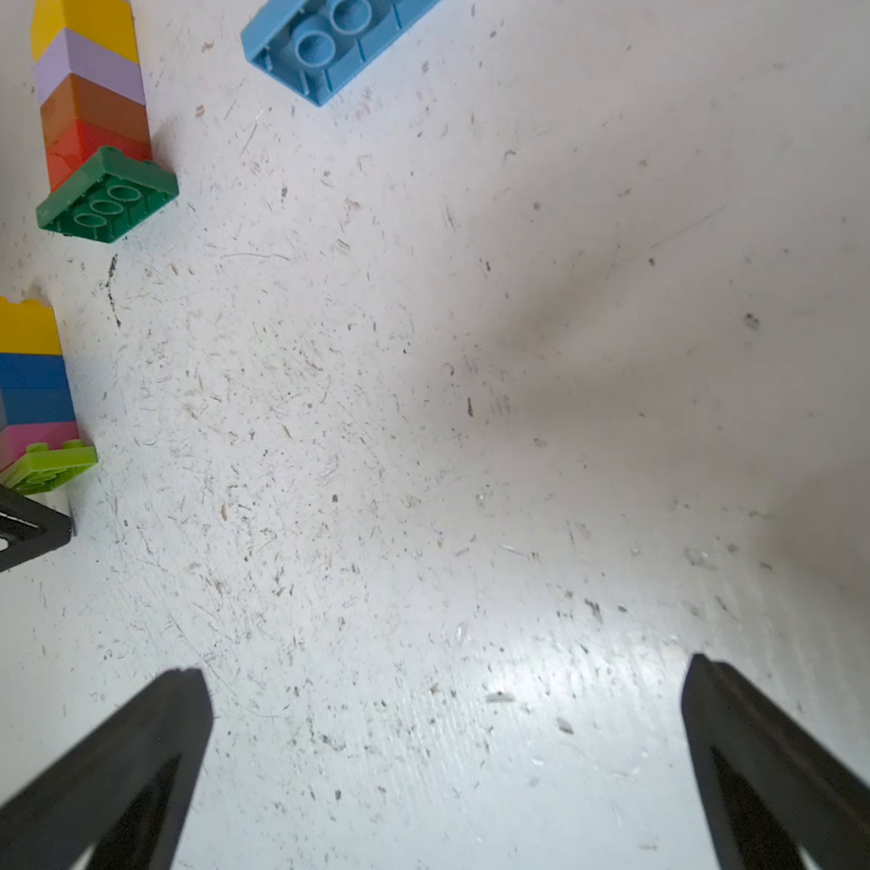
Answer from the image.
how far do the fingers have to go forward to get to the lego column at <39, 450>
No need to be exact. 164 millimeters.
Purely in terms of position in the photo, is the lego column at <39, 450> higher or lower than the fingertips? Higher.
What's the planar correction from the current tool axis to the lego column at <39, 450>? 214 millimeters left / 44 millimeters down.
